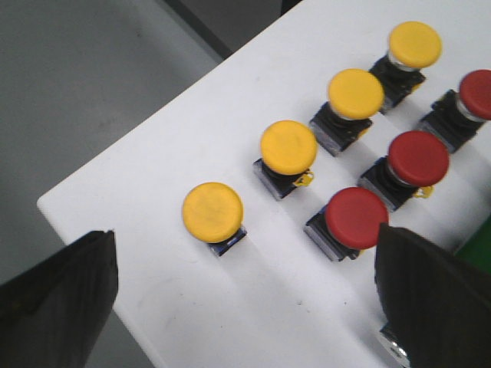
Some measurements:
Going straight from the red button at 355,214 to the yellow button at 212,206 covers three inches.
